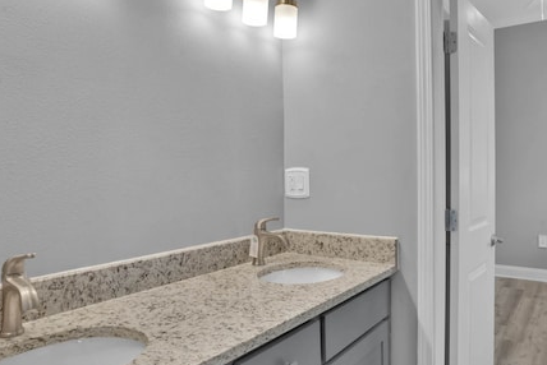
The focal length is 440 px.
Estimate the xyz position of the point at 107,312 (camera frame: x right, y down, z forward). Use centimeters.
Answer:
(-44, 34, 122)

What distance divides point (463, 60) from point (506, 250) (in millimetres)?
3424

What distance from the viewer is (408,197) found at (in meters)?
1.69

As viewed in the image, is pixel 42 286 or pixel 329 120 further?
pixel 329 120

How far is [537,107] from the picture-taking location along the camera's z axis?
4296 mm

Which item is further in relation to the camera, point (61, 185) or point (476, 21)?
point (476, 21)

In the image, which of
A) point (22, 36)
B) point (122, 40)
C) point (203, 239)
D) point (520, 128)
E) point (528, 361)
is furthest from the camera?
point (520, 128)

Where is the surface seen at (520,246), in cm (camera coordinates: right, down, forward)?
(253, 66, 444)

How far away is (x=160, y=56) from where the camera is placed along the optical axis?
1.47m

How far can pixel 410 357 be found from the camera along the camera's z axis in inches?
66.8

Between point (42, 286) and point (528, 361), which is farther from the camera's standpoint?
point (528, 361)

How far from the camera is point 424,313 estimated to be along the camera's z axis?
1658 mm

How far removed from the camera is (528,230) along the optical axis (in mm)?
4386

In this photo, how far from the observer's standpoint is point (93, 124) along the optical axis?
128cm

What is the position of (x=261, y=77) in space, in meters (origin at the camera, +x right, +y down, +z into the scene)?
(-0.05, -0.45, 1.89)

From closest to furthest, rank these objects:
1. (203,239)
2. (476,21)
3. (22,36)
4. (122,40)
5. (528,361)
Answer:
(22,36) < (122,40) < (203,239) < (476,21) < (528,361)

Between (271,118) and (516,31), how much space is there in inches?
145

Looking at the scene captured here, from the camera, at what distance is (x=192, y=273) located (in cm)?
156

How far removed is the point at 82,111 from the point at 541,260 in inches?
179

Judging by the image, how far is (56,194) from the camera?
1.21 m

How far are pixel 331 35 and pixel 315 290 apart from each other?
3.53ft

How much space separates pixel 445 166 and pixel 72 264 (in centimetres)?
134

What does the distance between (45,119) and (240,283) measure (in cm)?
76
